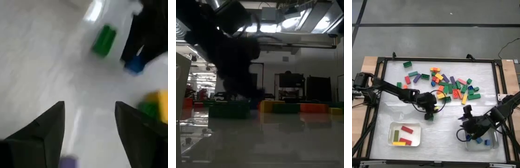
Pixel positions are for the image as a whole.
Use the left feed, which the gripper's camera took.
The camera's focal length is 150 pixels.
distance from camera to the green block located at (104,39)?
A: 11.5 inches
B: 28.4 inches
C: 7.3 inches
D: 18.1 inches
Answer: A
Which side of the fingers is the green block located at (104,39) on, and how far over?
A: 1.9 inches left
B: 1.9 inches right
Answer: B
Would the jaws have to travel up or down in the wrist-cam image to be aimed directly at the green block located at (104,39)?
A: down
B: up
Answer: B
